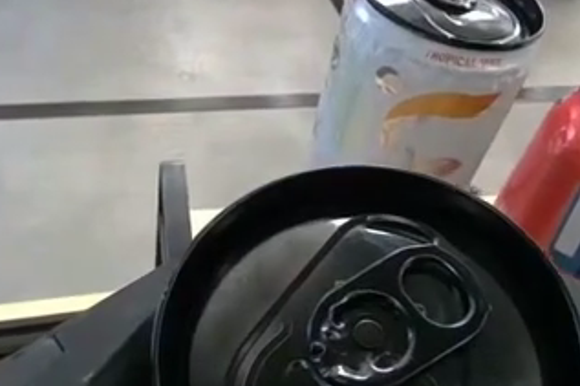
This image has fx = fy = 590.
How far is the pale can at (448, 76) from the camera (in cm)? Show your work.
True size ≈ 5.2 cm
Edges: (334, 45), (514, 95)
Size in the image = √((514 - 334)² + (95 - 45)²) = 187 px
Distance = focal length × true size / size in the image = 590 × 5.2 / 187 = 16.4 cm
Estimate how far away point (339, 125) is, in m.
0.179
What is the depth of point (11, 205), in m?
1.527
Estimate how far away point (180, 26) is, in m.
2.262
